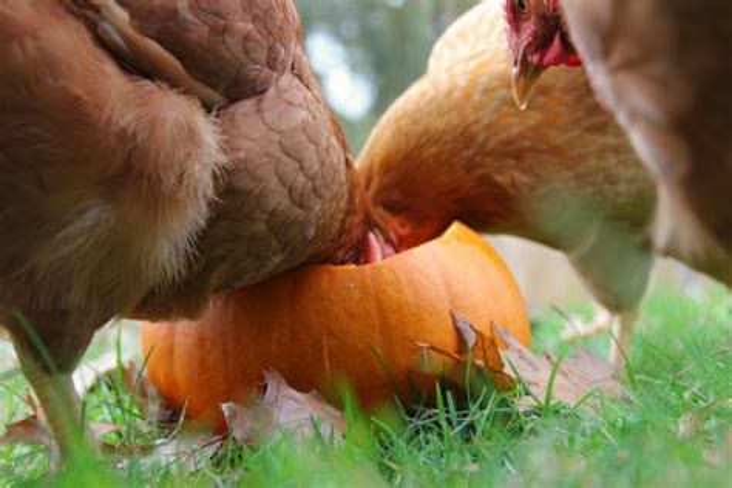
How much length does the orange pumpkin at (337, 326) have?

Roughly 24 centimetres at its longest.

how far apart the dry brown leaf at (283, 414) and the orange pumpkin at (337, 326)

Around 8 centimetres, point to point.

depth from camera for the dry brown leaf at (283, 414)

The dry brown leaf at (283, 414) sits about 77 centimetres away.

